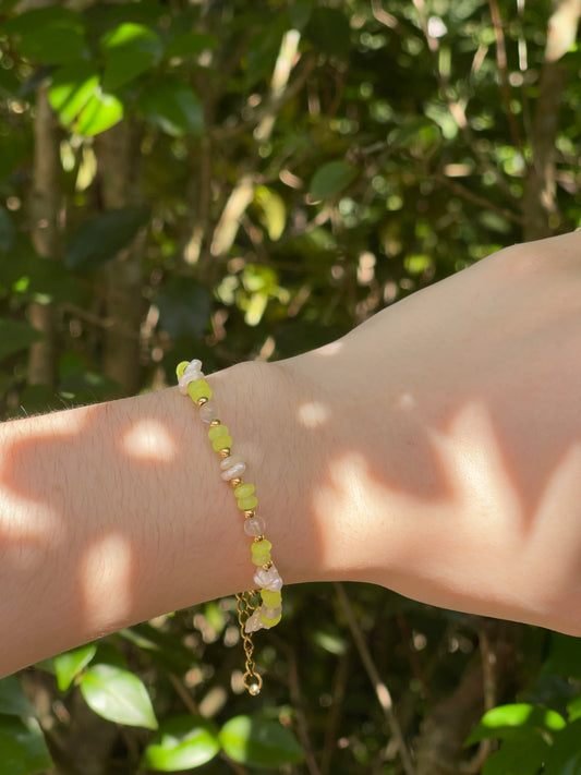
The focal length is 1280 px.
Q1. Along whichever side is longest, how long is the beaded bracelet at column 254, row 525? Answer in cm. A rough figure will do. Answer in a sentence.
A1. The longest measurement of the beaded bracelet at column 254, row 525 is around 8 centimeters.

